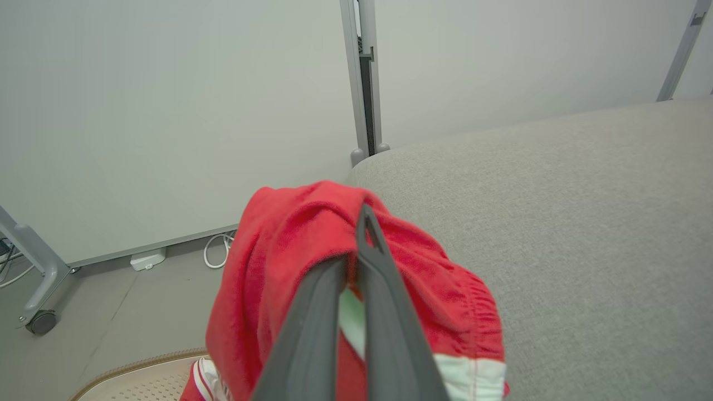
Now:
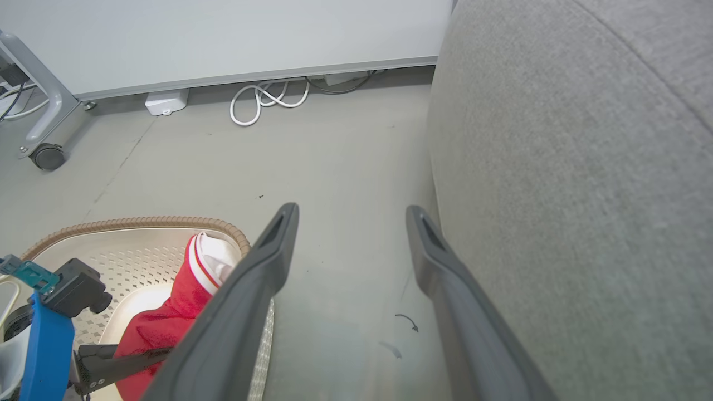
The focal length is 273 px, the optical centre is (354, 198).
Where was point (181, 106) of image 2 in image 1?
[161, 259]
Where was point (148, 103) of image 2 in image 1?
[133, 262]
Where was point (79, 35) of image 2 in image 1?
[83, 220]
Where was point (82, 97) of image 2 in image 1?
[74, 265]
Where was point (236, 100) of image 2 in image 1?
[208, 247]
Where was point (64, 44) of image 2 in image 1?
[68, 228]
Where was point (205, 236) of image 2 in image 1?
[204, 359]
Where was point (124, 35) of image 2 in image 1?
[121, 217]
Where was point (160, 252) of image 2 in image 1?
[165, 382]
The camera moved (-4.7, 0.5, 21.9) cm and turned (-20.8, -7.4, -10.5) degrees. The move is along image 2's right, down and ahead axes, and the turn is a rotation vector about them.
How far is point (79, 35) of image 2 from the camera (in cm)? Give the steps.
Same point in image 1: (83, 220)
Lens distortion: too large to triangulate
Estimated depth ≈ 52.1 cm
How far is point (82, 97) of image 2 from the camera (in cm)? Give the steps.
Same point in image 1: (74, 265)
Lens distortion: too large to triangulate
Estimated depth ≈ 63.9 cm
